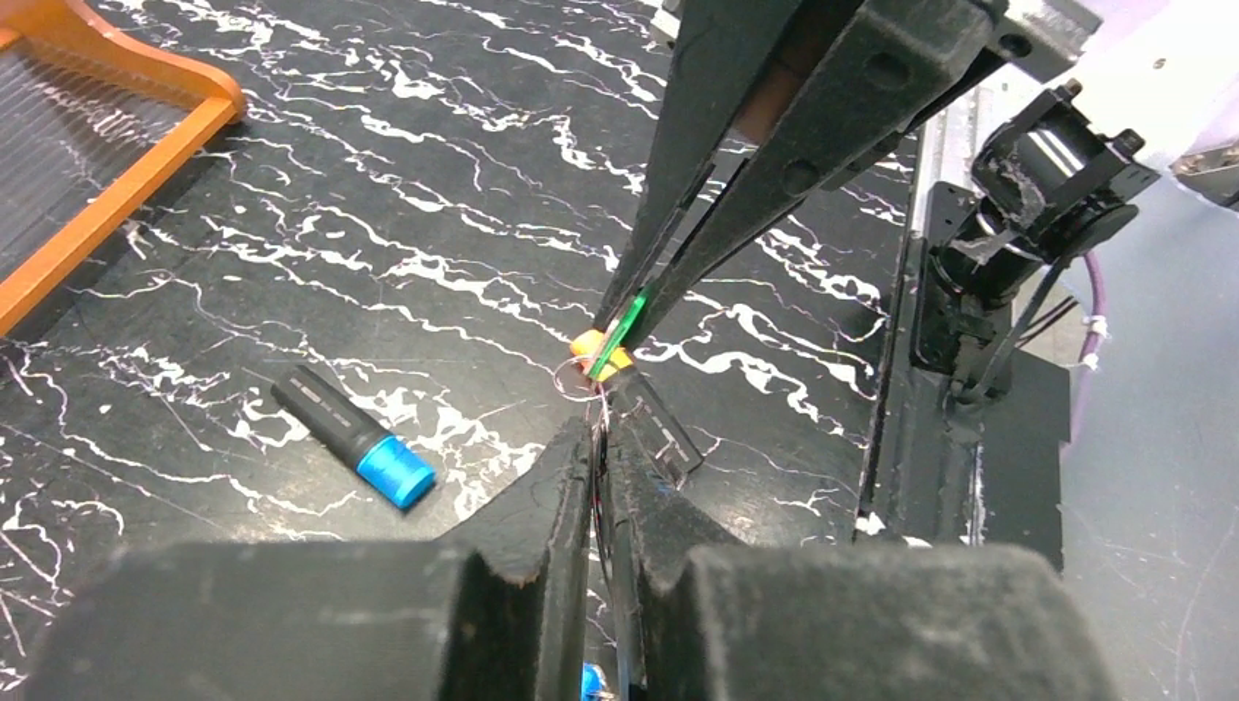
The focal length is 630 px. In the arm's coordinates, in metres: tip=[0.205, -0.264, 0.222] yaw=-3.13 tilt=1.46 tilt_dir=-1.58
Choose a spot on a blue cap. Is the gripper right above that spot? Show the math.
Blue cap: pixel (393, 468)
Going straight down, the gripper lands at: (541, 612)
Gap right in the image ≈ -0.082 m
Gap up in the image ≈ 0.066 m
Image right, in the arm's axes = (cos(yaw), sin(yaw)) = (cos(-3.13), sin(-3.13)) = (-1.000, -0.012)
Image up, in the arm's axes = (-sin(yaw), cos(yaw)) = (0.012, -1.000)
Move = gap right * image right + gap up * image up = -0.082 * (-1.000, -0.012) + 0.066 * (0.012, -1.000) = (0.083, -0.065) m
New position = tip + move = (0.205, -0.264) + (0.083, -0.065) = (0.288, -0.329) m
Length of the move = sqrt(0.083^2 + (-0.065)^2) = 0.105 m
Lined up (within 0.02 m)? 0.105 >= 0.02, so no
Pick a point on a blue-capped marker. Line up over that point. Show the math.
Blue-capped marker: pixel (354, 437)
Going straight down, the gripper lands at: (541, 612)
Gap right in the image ≈ -0.106 m
Gap up in the image ≈ 0.082 m
Image right, in the arm's axes = (cos(yaw), sin(yaw)) = (cos(-3.13), sin(-3.13)) = (-1.000, -0.012)
Image up, in the arm's axes = (-sin(yaw), cos(yaw)) = (0.012, -1.000)
Move = gap right * image right + gap up * image up = -0.106 * (-1.000, -0.012) + 0.082 * (0.012, -1.000) = (0.107, -0.081) m
New position = tip + move = (0.205, -0.264) + (0.107, -0.081) = (0.312, -0.345) m
Length of the move = sqrt(0.107^2 + (-0.081)^2) = 0.134 m
Lined up to begin with (within 0.02 m)? 0.134 >= 0.02, so no
